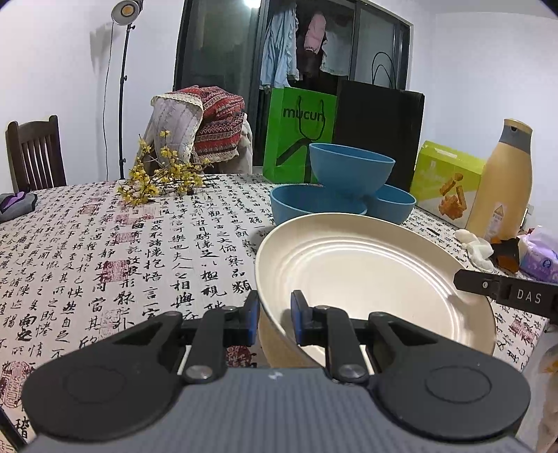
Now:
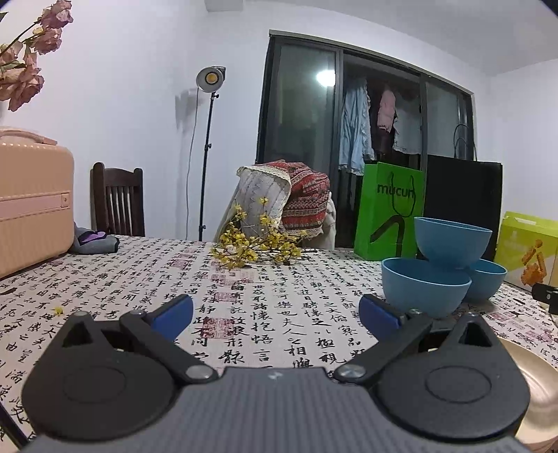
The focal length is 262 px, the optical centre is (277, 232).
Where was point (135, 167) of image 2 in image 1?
[49, 115]
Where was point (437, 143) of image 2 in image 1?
[366, 67]
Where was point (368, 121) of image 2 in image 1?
[294, 42]
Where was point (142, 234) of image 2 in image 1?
[61, 181]
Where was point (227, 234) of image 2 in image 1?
[134, 170]
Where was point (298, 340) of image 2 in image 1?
[184, 274]
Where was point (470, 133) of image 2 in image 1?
[406, 61]
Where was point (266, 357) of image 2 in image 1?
[153, 295]
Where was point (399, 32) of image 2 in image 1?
out of view
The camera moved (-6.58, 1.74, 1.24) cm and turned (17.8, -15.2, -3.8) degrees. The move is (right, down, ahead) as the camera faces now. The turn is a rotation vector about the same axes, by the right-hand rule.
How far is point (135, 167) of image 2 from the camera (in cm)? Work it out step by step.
In image 1: (49, 115)
Lens distortion: too large to triangulate
Estimated depth ≈ 114.8 cm
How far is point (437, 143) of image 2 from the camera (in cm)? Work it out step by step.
In image 1: (366, 67)
Lens distortion: too large to triangulate
Estimated depth ≈ 231.3 cm
